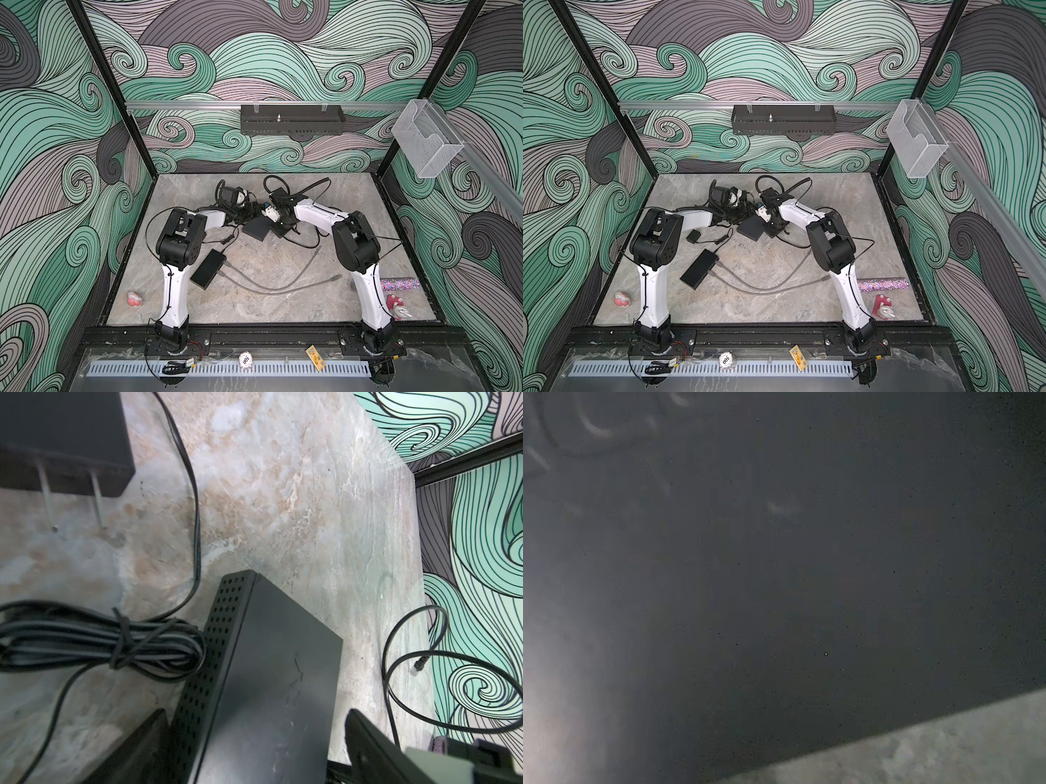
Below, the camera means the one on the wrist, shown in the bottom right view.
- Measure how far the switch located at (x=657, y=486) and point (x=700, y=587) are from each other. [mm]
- It comes to 14 mm.
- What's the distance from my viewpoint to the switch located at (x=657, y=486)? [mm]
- Around 63 mm.
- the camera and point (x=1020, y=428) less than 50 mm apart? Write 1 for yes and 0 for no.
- 0
